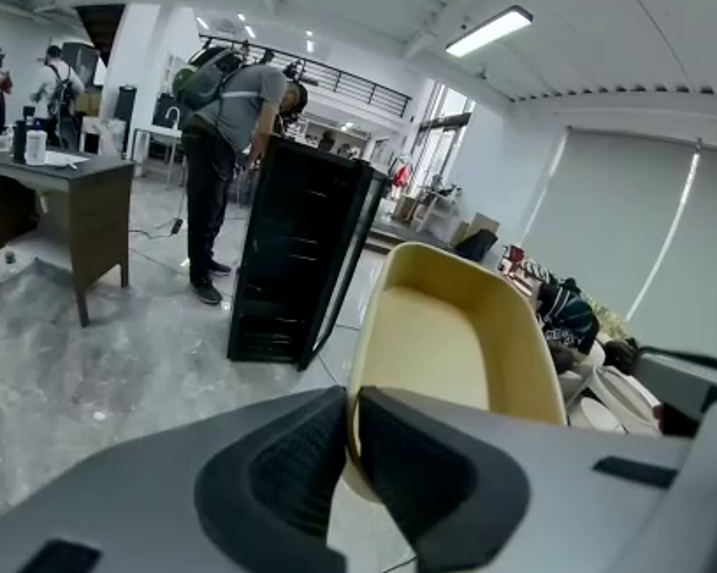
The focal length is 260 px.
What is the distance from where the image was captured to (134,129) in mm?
2621

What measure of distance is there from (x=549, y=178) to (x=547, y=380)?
13.223 feet

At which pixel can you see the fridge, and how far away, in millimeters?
(296,252), 1124 millimeters

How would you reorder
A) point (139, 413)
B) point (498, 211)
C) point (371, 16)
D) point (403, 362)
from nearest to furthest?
point (403, 362)
point (139, 413)
point (371, 16)
point (498, 211)

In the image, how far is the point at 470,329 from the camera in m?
0.192

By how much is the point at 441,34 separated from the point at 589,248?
293.1 centimetres

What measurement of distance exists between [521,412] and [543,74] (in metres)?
3.900

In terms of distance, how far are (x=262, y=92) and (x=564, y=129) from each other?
3700 mm

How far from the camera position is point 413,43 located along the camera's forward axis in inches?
98.48

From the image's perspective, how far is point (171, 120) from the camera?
2.980m

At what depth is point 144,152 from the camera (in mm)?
2952

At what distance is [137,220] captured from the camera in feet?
6.587

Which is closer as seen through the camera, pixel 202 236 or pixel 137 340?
pixel 137 340

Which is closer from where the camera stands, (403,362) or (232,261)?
(403,362)

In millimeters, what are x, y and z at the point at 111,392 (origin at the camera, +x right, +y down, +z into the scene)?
(-990, 461, 803)

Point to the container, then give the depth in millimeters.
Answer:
(461, 338), 184 millimeters

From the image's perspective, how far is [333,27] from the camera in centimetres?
259.9

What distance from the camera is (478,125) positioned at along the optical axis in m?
4.144

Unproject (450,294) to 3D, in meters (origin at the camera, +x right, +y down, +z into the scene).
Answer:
(0.071, 0.007, 0.199)
